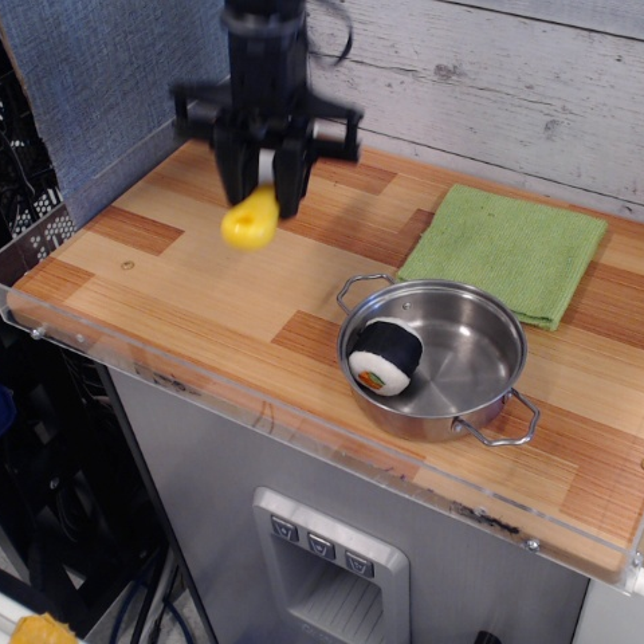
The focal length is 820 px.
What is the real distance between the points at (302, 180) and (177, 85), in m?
0.083
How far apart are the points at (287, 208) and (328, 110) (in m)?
0.061
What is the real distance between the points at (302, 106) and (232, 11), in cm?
5.9
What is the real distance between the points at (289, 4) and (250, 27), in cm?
2.3
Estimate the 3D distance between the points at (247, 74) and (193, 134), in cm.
5.5
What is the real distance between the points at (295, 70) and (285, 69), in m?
0.022
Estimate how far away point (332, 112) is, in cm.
42.2
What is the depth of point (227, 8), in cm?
38.9
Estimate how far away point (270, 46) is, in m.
0.396
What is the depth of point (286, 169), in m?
0.435
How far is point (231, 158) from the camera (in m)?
0.437
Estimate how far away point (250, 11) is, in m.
0.387
